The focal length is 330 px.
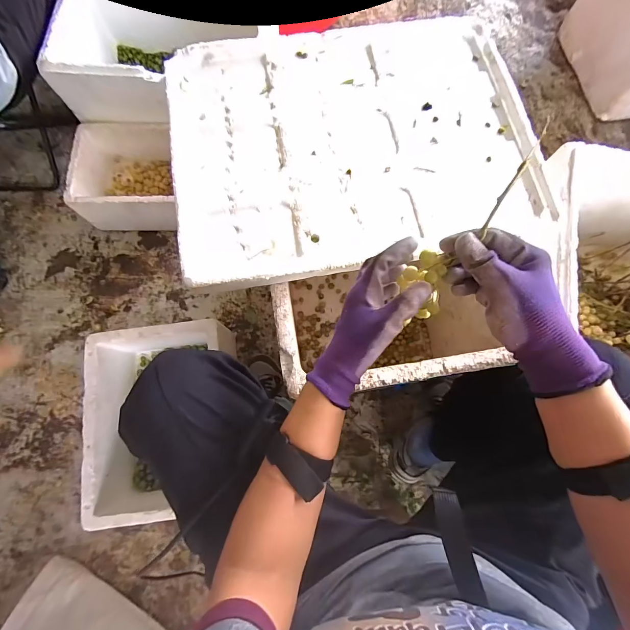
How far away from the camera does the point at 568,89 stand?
97.5cm

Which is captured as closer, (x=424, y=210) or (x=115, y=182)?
(x=424, y=210)

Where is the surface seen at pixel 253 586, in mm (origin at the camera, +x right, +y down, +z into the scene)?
(-52, 228, 272)

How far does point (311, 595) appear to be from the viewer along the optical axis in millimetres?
321

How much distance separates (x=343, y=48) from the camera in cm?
54.1

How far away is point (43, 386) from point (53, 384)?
0.88 inches

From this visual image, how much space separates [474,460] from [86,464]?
678mm

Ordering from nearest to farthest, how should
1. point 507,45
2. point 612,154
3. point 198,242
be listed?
point 198,242 < point 612,154 < point 507,45

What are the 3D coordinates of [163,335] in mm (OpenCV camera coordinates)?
(-289, 38, 619)

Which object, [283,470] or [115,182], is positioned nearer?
[283,470]

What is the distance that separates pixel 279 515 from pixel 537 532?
448mm

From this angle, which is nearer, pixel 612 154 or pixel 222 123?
pixel 222 123

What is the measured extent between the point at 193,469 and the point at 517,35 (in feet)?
4.816

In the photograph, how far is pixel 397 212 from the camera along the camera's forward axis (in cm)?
47.7

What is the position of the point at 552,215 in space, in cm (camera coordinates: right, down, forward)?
(34.2, -14.3, 46.8)

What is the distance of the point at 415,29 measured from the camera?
1.850 ft

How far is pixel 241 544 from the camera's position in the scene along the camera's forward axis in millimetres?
281

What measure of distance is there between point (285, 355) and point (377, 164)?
12.52 inches

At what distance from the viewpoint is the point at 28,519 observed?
69.2cm

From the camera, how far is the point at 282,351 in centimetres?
44.7

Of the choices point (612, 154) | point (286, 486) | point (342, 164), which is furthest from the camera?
point (612, 154)

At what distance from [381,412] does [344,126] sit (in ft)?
1.921

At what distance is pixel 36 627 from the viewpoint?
0.583 metres
